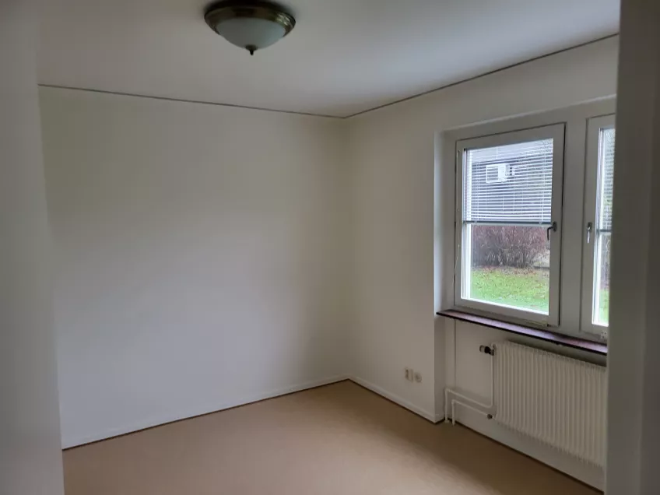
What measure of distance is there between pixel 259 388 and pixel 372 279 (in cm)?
136

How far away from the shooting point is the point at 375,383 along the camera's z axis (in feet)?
13.6

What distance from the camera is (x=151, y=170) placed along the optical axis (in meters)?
3.40

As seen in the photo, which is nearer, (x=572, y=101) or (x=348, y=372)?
(x=572, y=101)

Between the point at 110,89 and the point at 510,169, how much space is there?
8.96 ft

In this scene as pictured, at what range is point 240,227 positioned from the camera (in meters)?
3.78

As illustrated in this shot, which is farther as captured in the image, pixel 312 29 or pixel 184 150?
pixel 184 150

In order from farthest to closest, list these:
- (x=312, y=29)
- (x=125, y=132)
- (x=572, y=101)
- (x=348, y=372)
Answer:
(x=348, y=372) > (x=125, y=132) > (x=572, y=101) > (x=312, y=29)

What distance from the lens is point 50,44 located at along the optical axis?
2.25 m

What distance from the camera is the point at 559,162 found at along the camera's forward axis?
108 inches

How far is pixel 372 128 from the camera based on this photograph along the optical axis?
156 inches

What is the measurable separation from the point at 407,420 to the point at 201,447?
5.02 ft

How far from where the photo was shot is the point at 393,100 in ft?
11.6

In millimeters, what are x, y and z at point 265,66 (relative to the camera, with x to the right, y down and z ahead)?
(-368, -1038, 2646)

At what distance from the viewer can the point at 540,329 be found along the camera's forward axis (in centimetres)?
286

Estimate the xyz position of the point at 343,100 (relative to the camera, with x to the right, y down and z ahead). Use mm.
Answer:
(104, -1119, 3518)

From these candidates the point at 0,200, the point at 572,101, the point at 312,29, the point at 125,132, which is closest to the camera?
the point at 0,200

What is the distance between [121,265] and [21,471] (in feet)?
7.47

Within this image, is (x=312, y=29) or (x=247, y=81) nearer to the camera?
(x=312, y=29)

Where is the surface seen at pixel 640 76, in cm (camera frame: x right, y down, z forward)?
(43, -24, 64)

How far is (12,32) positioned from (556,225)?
2.73 m

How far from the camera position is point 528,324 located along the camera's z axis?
296 cm

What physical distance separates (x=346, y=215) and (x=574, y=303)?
2148 mm
